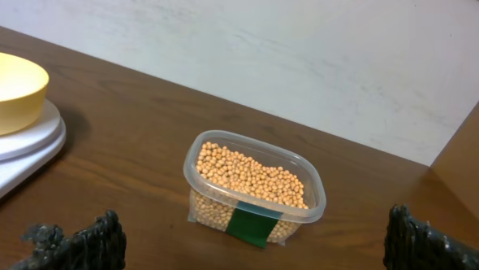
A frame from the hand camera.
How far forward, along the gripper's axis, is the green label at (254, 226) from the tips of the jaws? ~14.5 cm
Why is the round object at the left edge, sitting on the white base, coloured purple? It's yellow, not purple.
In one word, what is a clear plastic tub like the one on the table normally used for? Storage
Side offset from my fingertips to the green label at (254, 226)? 0.4 cm to the right
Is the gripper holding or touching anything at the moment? No, nothing.
